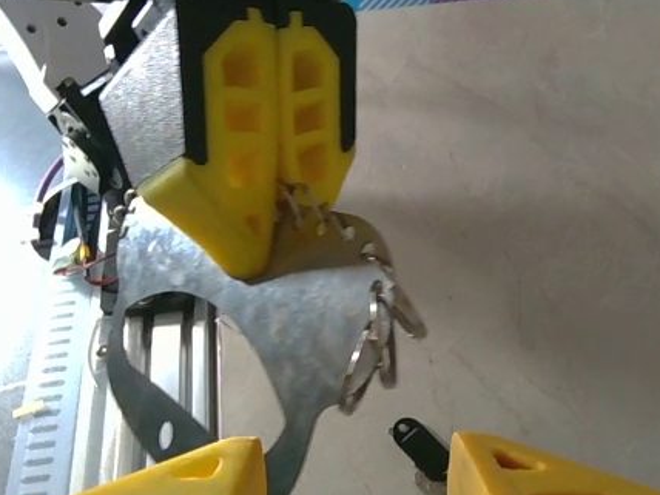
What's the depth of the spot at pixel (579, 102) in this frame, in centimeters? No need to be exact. The spot at pixel (579, 102) sits about 58 cm away.
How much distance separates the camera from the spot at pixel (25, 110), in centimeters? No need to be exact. Estimated at 60 cm.
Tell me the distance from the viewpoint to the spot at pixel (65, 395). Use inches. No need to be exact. 17 in.
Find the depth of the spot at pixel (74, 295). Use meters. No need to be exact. That's 0.48 m.
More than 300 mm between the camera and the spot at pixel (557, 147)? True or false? True
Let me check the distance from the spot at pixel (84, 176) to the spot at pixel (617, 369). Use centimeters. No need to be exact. About 40 cm, straight-line.
